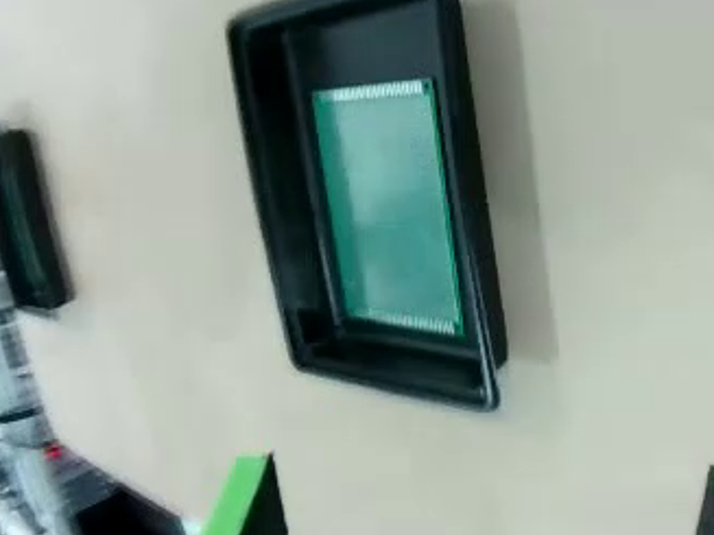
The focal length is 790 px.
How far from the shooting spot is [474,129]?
0.32 metres

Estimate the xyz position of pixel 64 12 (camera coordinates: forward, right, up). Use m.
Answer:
(0.573, -0.240, 0.200)

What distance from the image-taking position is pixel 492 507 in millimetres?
388

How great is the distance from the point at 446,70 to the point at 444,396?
14.4 centimetres

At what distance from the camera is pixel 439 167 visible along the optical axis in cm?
34.2

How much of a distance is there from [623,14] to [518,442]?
20.4cm

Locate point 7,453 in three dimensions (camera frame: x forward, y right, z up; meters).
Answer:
(1.780, -0.884, -0.455)

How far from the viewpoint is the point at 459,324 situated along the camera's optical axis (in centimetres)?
36.3

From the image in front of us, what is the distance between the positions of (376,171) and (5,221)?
1.809 feet

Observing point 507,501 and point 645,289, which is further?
point 507,501

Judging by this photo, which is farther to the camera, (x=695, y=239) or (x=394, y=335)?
(x=394, y=335)

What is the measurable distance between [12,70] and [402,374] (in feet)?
1.76

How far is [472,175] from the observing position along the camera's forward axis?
1.015ft

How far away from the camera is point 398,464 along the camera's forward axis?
17.02 inches

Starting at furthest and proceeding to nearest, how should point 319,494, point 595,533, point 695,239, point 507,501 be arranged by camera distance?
point 319,494, point 507,501, point 595,533, point 695,239

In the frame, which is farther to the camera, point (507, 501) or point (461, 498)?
point (461, 498)

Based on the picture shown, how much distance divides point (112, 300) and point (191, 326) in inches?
5.16

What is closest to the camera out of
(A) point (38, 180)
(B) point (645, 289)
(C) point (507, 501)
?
(B) point (645, 289)

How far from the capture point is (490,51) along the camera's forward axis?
305 millimetres

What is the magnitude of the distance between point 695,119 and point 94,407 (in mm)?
684

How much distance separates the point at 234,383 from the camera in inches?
21.19

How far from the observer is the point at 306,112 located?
39.4 centimetres

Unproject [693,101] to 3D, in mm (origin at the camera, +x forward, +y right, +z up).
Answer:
(249, 116, 59)
